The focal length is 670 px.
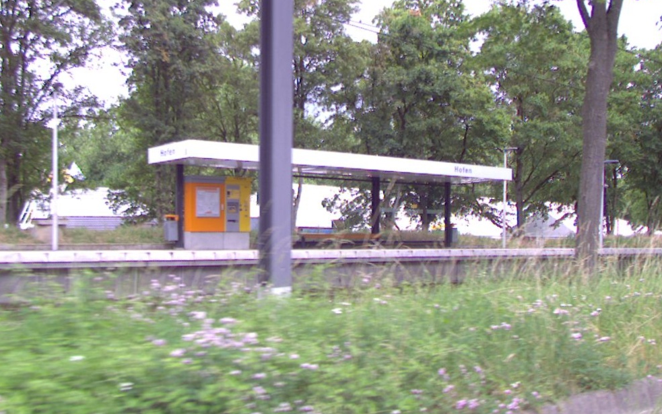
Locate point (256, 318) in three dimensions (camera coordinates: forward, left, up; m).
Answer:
(4.48, 0.51, -0.73)

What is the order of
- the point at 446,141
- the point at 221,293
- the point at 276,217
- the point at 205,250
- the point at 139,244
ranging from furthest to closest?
the point at 446,141
the point at 139,244
the point at 205,250
the point at 276,217
the point at 221,293

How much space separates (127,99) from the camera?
2158 centimetres

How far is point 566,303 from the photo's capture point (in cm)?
648

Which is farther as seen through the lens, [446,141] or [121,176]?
[446,141]

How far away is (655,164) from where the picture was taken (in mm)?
39308

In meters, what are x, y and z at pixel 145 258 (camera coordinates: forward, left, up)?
(15.66, 4.45, -1.17)

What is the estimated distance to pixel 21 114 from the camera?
2229cm

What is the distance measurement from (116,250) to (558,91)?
2714 cm

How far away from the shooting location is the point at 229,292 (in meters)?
5.11

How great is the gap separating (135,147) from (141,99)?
2.45m

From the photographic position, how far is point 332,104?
30186 millimetres

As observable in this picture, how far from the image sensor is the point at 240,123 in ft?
92.2

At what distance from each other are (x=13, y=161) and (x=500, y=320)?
1988cm

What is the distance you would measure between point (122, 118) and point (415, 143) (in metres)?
11.5

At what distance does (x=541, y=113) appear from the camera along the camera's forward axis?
36804 mm

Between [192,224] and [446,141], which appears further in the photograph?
[446,141]

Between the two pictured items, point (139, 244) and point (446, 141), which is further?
point (446, 141)

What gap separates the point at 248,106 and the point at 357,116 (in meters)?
5.67

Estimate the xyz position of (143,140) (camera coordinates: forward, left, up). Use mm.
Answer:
(25341, 7241, 2456)

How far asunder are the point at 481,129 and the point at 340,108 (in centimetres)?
624

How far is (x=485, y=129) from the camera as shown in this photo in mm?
29346

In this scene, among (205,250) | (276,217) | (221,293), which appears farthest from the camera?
(205,250)
